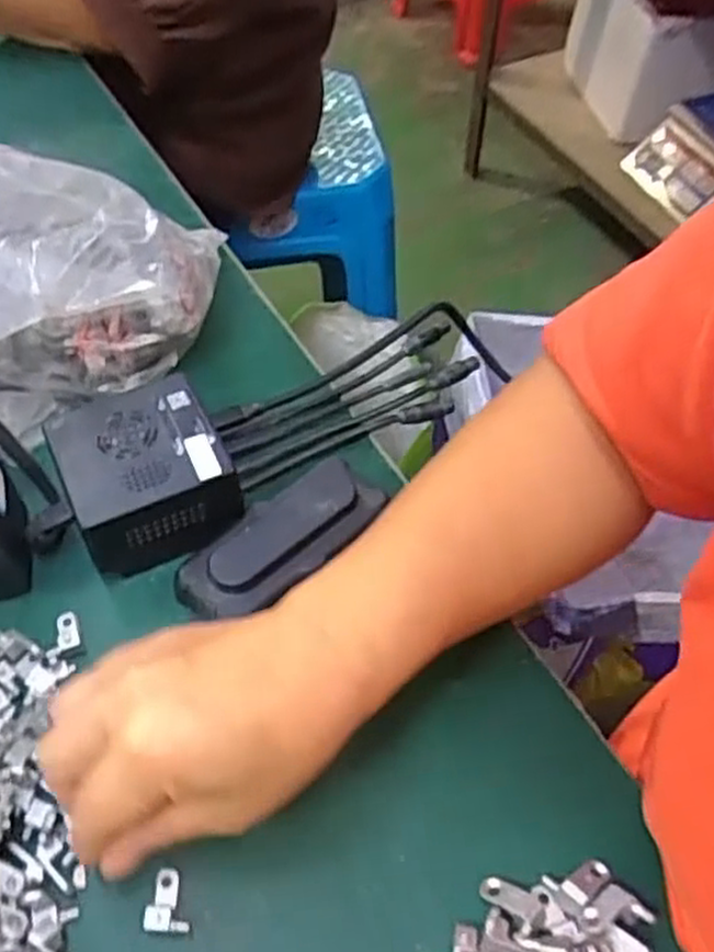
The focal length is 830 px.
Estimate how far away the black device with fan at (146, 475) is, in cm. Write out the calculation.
Opposite edges: (110, 394), (175, 560)
Actual size ≈ 8.8 cm
Size in pixels = √((175 − 110)² + (560 − 394)²) = 178 px
Distance = focal length × actual size / size in pixels = 830 × 8.8 / 178 = 41.0 cm
